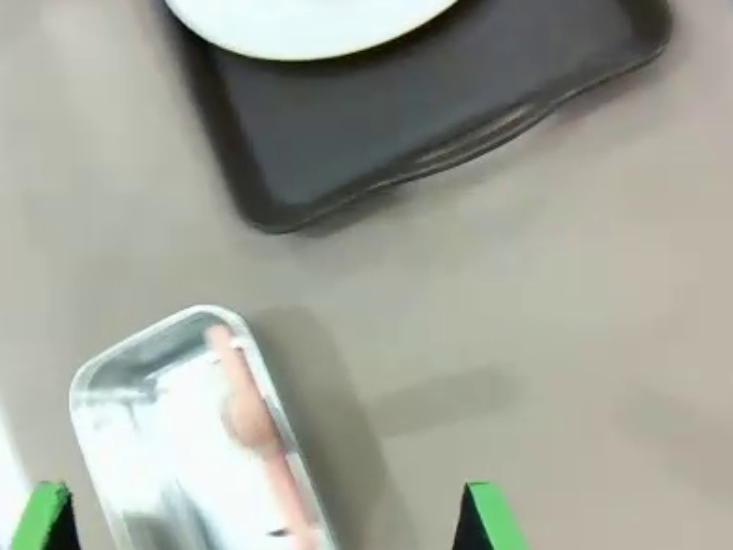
Prompt: which is nearer, the surface at (75, 202) or the surface at (343, 260)
Response: surface at (343, 260)

Prompt: Range to the surface at (470, 113)? Answer in centimetres. No need to be exact. Just the number.
Response: 38

Prompt: How far does the surface at (591, 373) lie from the point of view of this shot? Answer in centimetres. No need to be exact. Just the number.
Response: 36

Prompt: How far would I have to move to get from the surface at (470, 113) to the surface at (303, 300) in a straight line? Answer in centimetres. No need to be exact. Just the number.
Response: 15

Prompt: Tell me the distance between the surface at (591, 373) and the surface at (281, 146). Answer in centimetres. No need to be exact. Just the number.
Response: 23

Prompt: In this picture, how far from the camera is the surface at (281, 146)? Answer in centimetres. No need to be exact. Just the number.
Response: 42

Prompt: How far away does the surface at (113, 202) sit from the point where this was shot? Answer in centimetres. No need to be exact. Just the number.
Response: 45

Prompt: What is the distance between the camera and the surface at (303, 300)? Answer in centimetres. No need to be exact. Just the number.
Response: 41

